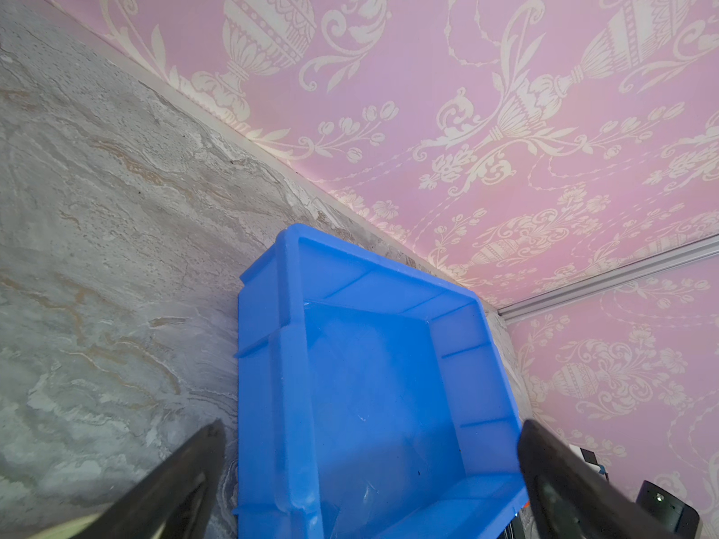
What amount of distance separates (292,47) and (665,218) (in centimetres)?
75.2

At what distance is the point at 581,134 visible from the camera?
1.364ft

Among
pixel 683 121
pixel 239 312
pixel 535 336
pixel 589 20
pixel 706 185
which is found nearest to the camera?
pixel 239 312

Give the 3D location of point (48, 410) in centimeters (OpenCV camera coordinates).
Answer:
(-17.1, 7.2, 17.5)

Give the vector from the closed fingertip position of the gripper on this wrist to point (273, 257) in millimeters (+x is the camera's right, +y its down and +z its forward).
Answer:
(-68, -58, 139)

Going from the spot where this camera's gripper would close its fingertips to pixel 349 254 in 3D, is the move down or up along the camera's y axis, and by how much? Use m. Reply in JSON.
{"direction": "up", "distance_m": 0.062}

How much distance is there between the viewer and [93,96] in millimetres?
258

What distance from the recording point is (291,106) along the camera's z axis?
36.6 cm

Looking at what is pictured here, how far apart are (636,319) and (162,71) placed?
39.75 inches

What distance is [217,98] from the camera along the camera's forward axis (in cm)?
35.5

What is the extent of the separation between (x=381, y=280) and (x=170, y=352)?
195mm

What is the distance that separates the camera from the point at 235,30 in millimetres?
302

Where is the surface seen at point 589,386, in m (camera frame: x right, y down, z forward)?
(0.573, 0.272, 0.730)

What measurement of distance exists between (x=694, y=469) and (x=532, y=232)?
0.542 metres

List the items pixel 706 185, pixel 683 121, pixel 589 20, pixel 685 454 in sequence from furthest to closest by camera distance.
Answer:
pixel 685 454, pixel 706 185, pixel 683 121, pixel 589 20

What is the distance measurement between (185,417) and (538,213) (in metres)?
0.600

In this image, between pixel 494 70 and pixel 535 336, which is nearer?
pixel 494 70

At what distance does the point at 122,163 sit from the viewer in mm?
254

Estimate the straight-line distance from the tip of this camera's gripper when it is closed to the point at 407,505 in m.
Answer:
0.299

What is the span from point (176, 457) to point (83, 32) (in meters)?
0.384

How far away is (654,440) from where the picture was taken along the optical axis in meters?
0.627

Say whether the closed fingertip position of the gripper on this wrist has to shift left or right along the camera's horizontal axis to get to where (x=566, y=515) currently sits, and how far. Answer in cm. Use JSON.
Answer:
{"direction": "right", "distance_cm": 5.1}

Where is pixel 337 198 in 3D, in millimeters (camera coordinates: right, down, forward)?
(-35, -107, 486)

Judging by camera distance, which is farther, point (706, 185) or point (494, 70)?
point (706, 185)

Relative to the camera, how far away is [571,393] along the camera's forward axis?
752 mm

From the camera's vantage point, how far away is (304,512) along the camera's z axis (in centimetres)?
15.4

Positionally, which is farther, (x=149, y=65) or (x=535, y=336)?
(x=535, y=336)
